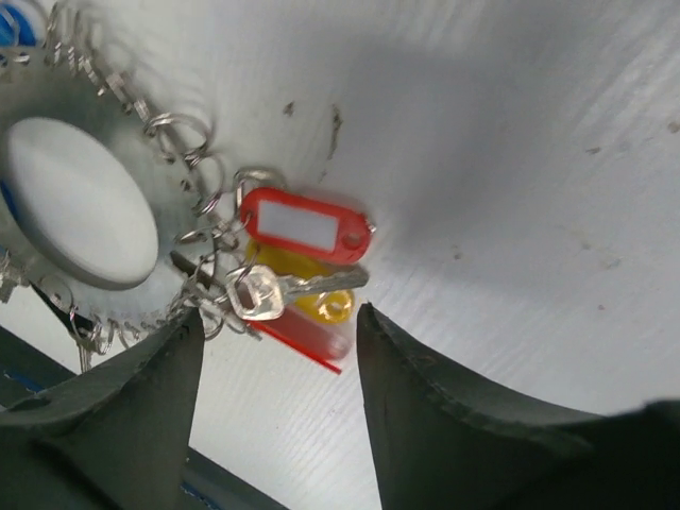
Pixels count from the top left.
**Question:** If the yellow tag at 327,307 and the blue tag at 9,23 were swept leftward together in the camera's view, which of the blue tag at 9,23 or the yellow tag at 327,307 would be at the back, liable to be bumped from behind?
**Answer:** The yellow tag

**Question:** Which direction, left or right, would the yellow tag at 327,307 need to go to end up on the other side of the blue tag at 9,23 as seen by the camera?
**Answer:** Left

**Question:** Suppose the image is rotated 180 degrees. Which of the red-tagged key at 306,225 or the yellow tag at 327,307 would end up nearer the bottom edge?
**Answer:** The red-tagged key

